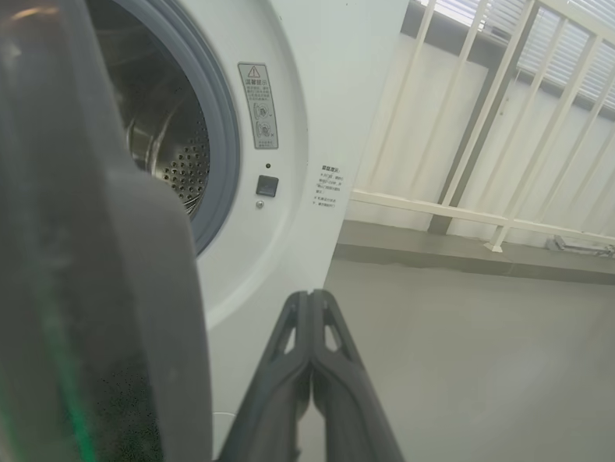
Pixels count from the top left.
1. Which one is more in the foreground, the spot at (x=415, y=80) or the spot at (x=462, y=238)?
the spot at (x=415, y=80)
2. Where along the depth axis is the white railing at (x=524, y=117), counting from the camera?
around 1.48 m
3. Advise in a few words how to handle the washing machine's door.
Grip its edge and swing it gently
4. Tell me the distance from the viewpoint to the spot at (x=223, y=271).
around 0.44 m
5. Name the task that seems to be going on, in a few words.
Opening or closing a washing machine
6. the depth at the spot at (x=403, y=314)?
around 1.12 m
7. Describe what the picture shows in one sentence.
A gripper points toward a white front-loading washing machine with its drum open, beside a grey floor and a white railing along a wall.
